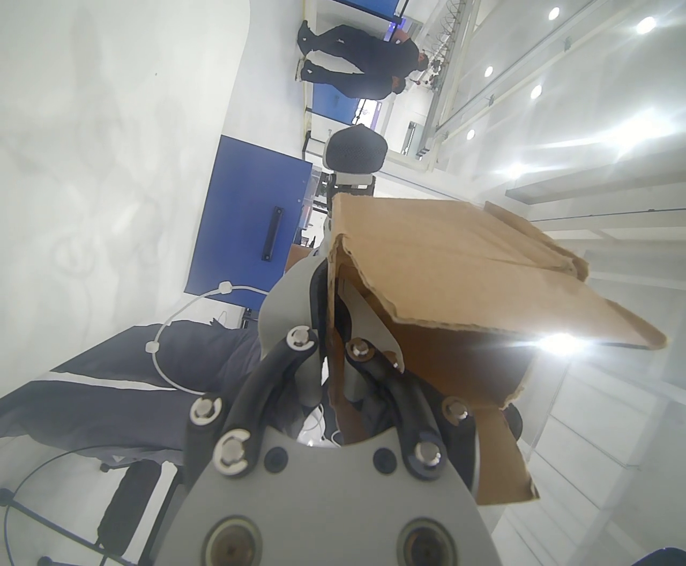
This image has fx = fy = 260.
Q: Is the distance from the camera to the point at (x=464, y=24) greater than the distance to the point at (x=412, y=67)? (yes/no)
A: Yes
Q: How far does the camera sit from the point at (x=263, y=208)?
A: The depth is 0.64 meters.
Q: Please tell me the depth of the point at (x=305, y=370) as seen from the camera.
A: 0.09 meters, roughly.
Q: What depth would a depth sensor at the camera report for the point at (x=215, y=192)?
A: Somewhere near 0.62 meters.
